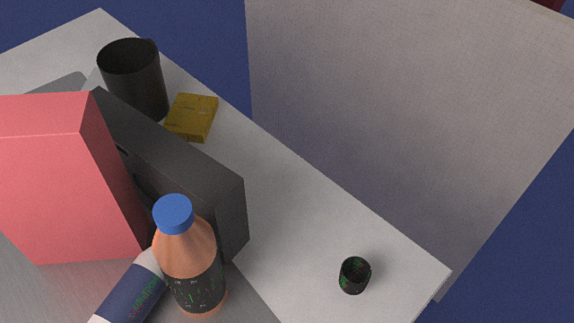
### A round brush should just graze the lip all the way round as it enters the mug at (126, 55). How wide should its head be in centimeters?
7

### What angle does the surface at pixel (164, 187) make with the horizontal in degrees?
90

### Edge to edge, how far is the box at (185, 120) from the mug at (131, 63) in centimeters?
1

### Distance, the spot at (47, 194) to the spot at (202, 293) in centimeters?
16

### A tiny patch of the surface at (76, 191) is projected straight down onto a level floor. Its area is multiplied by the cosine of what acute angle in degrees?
90

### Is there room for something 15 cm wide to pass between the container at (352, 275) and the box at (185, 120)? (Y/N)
Y

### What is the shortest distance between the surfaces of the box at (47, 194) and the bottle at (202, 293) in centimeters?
5

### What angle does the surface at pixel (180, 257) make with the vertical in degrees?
22

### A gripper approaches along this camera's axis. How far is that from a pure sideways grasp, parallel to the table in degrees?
52

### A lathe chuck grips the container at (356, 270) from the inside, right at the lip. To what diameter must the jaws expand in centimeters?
3

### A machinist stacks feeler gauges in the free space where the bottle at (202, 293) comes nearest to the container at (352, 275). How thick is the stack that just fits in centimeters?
12

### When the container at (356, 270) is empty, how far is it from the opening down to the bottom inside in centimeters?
3

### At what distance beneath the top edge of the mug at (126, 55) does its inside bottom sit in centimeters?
9

